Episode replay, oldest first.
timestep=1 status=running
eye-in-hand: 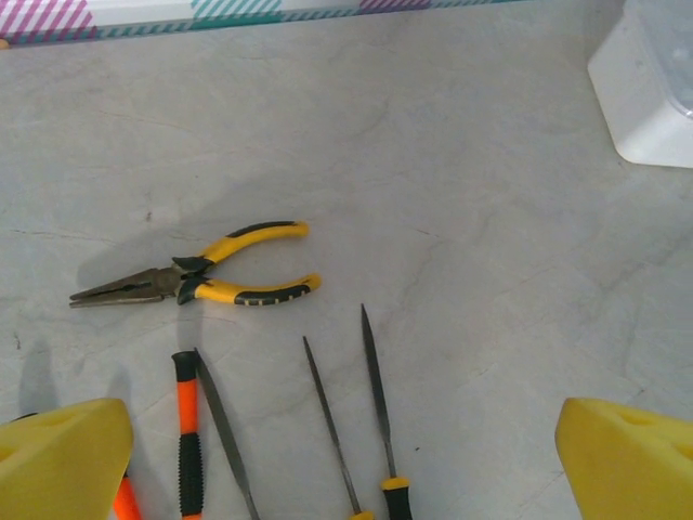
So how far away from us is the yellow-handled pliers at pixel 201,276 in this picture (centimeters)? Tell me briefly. The depth is 28.7 cm.
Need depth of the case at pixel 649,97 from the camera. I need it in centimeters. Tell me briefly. Its depth is about 36.9 cm.
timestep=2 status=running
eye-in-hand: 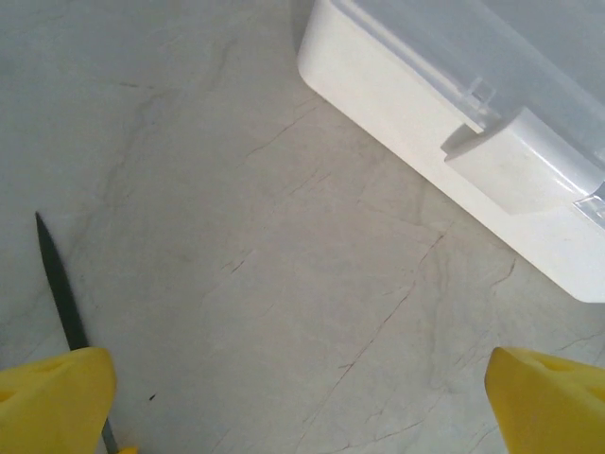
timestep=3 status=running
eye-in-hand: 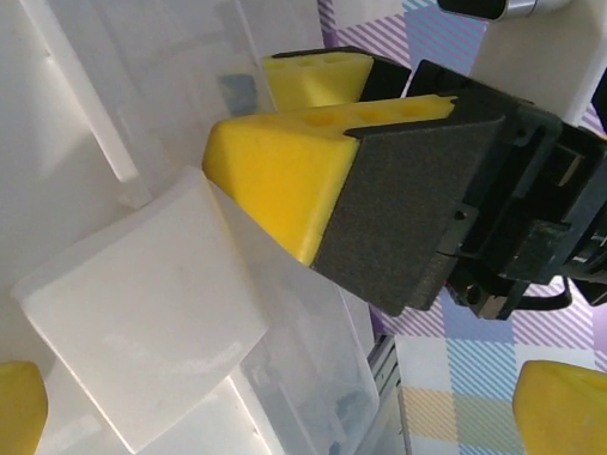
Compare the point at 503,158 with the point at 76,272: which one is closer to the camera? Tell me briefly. Pretty sure it's the point at 76,272.
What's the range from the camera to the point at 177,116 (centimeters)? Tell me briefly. Somewhere near 12.6 cm.
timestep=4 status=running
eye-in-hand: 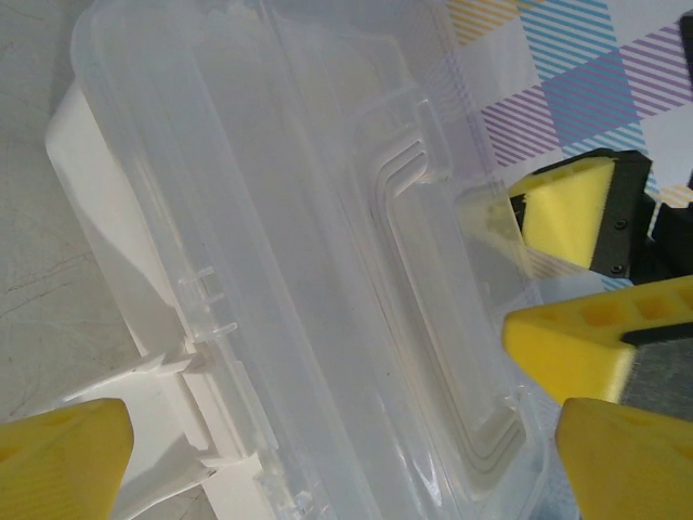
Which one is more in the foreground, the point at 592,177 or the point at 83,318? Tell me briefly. The point at 83,318 sits closer.
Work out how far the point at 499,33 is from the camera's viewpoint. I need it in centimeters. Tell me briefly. 55.5 cm, roughly.
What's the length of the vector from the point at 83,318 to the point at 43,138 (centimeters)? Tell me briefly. About 7.6 cm apart.
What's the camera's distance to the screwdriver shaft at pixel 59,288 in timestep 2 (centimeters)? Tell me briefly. I'd say 17.0 cm.
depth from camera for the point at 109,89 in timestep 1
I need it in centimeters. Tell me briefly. I'd estimate 35.3 cm.
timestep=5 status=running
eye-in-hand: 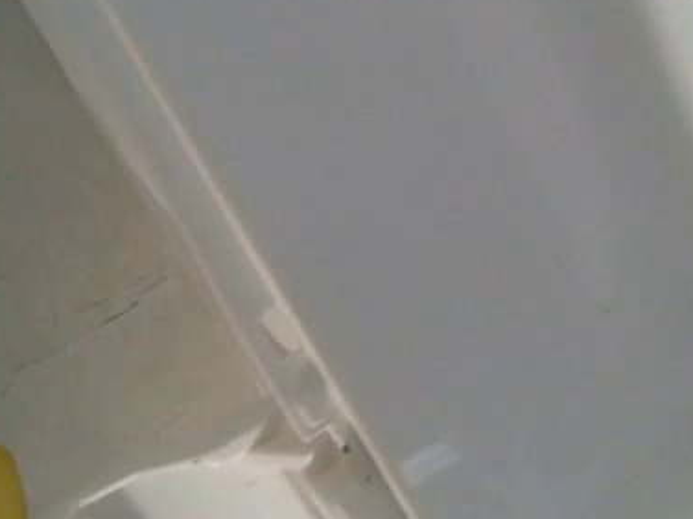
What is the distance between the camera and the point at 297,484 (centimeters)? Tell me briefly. Depth: 18.0 cm.
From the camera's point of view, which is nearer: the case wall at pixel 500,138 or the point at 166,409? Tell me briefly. The point at 166,409, by the look of it.
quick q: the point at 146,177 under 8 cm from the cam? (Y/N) N
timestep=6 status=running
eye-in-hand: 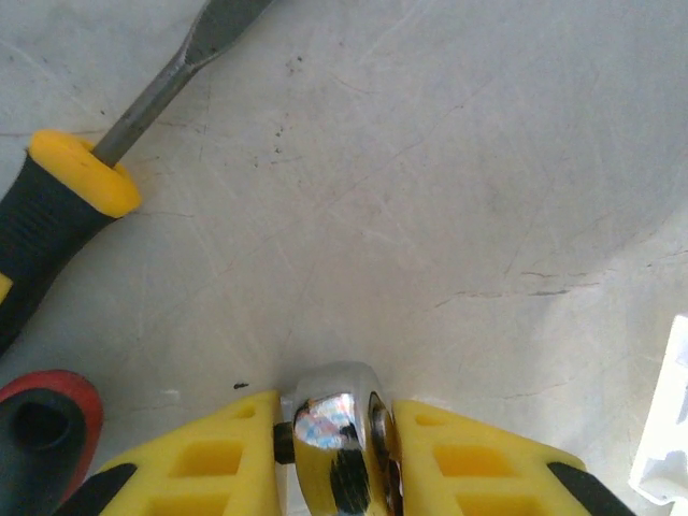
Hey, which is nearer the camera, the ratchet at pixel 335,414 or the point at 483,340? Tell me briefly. That would be the ratchet at pixel 335,414.
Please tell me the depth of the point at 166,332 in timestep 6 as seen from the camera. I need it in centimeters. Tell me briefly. It's about 8.4 cm away.
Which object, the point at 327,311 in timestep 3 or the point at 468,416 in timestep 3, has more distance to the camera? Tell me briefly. Looks like the point at 468,416 in timestep 3.
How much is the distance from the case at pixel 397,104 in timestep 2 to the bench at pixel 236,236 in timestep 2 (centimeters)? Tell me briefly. It comes to 10.7 cm.
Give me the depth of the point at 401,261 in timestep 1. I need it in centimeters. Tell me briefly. Its depth is about 32.8 cm.
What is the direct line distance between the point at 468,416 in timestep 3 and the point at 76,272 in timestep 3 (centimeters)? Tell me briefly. Around 72.1 cm, point to point.
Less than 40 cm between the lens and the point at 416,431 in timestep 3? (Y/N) N
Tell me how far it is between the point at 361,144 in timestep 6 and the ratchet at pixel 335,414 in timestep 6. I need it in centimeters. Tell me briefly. Looks like 4.9 cm.
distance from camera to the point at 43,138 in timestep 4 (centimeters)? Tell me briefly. I'd estimate 17.4 cm.
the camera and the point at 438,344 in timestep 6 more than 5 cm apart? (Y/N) Y
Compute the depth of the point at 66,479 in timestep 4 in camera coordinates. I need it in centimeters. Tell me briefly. 7.3 cm from the camera.
